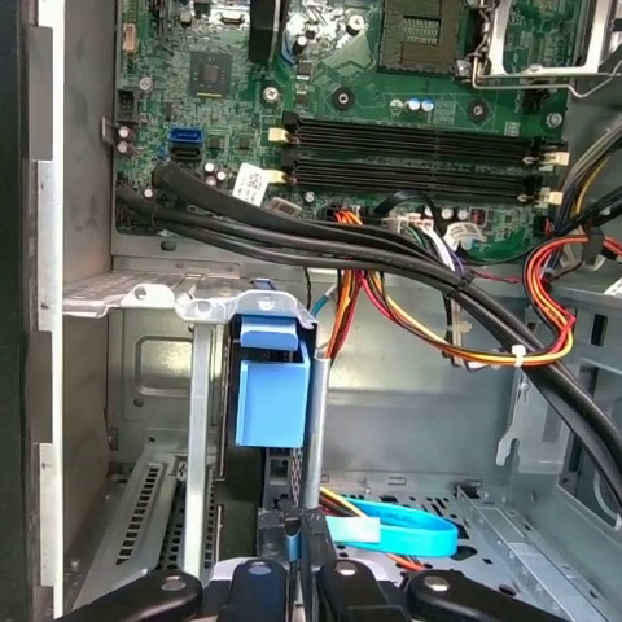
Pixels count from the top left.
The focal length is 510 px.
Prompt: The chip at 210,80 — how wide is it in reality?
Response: roughly 20 millimetres

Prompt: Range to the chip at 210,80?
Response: roughly 269 millimetres

